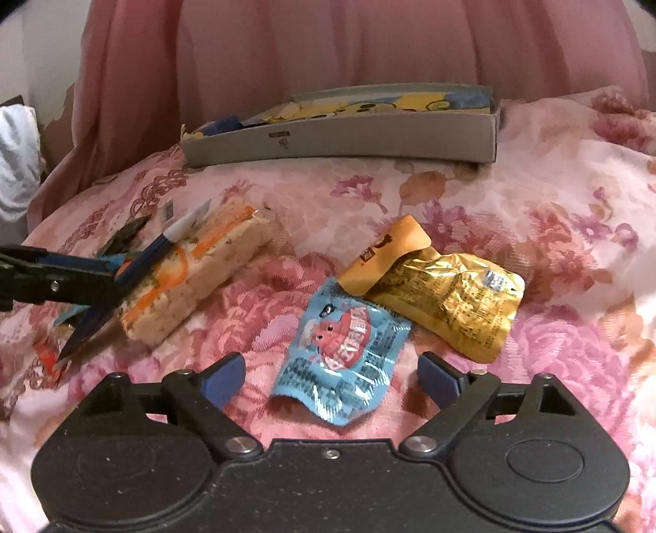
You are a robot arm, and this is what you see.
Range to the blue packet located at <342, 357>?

Around 15.5 centimetres.

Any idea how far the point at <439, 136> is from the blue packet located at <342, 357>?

Around 16.5 centimetres.

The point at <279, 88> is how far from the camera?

Around 52.6 centimetres.

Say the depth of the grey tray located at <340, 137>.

Around 22.8 centimetres.

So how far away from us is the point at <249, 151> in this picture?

Around 27.7 centimetres.

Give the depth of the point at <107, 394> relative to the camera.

Around 6.5 centimetres.

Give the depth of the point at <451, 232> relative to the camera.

Around 18.3 centimetres.

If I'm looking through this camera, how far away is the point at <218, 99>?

Around 49.1 centimetres.

